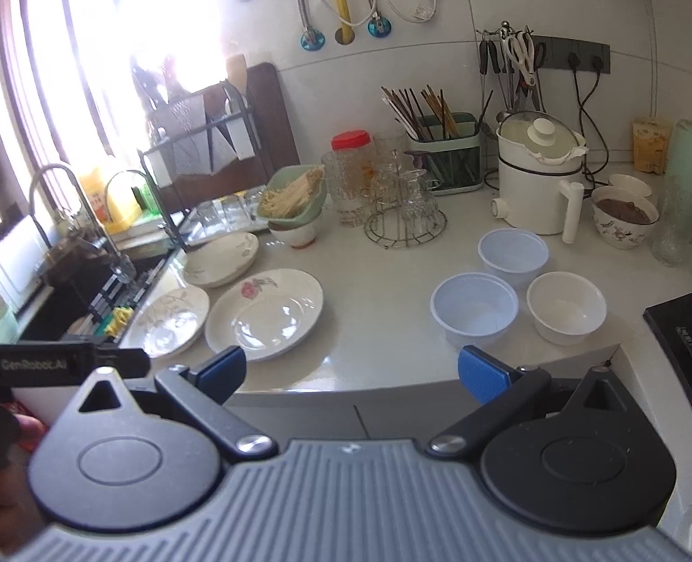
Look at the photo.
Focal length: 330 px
**Question:** If you stretched a string from point (289,361) straight to point (286,543), how long would it be?
**Answer:** 44.1 centimeters.

**Question:** Where along the depth axis is point (145,319), counting from the camera?
**Answer:** 57.1 centimeters.

**Question:** For this image, determine the depth of point (554,268).
**Answer:** 47.7 centimeters.

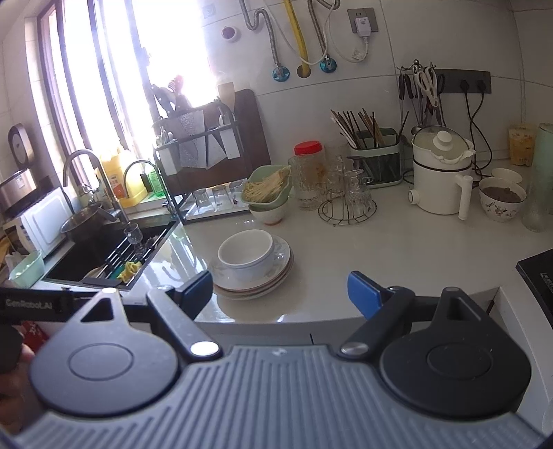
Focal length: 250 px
**Question:** If you stretched a string from point (270,151) straight to point (173,252), how long would it be?
**Answer:** 47.0 centimeters.

**Question:** Where along the depth axis is point (97,68), counting from the camera?
**Answer:** 85.7 centimeters.

**Question:** For this image, determine the depth of point (282,266).
**Answer:** 49.9 centimeters.

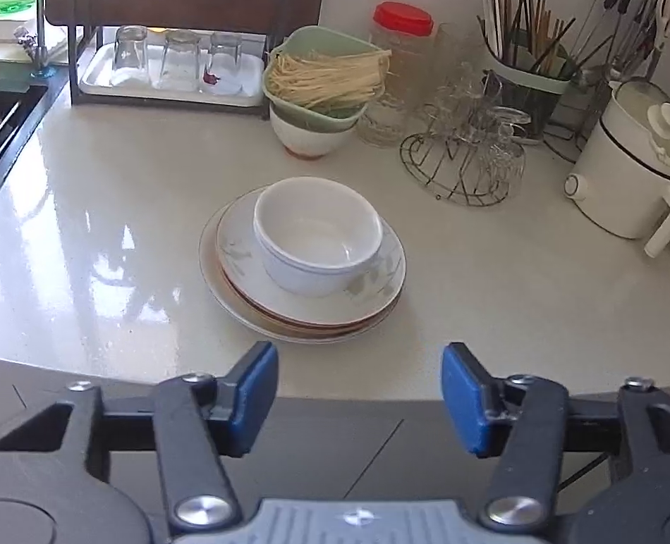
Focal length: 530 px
**Question:** If you stretched a string from point (550,244) straight to point (617,273), how long would it be?
**Answer:** 11.3 centimeters.

**Question:** Where along the depth axis is point (644,424), counting from the camera?
**Answer:** 8.0 centimeters.

**Question:** For this image, determine the depth of point (550,244).
**Answer:** 69.1 centimeters.

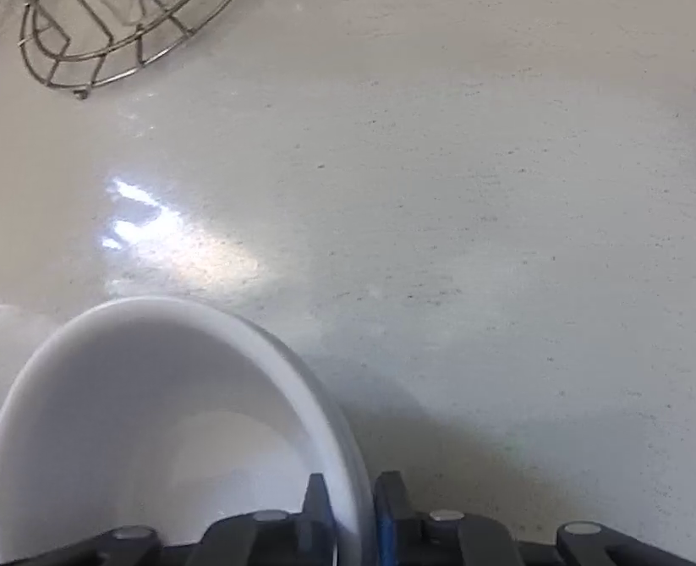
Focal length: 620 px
**Question:** If you stretched a string from point (338,248) straight to point (178,412), how long would it be?
**Answer:** 7.3 centimeters.

**Question:** Where along the depth axis is point (348,371), counting from the camera?
**Answer:** 19.0 centimeters.

**Question:** For this image, determine the depth of point (338,248).
**Answer:** 20.2 centimeters.

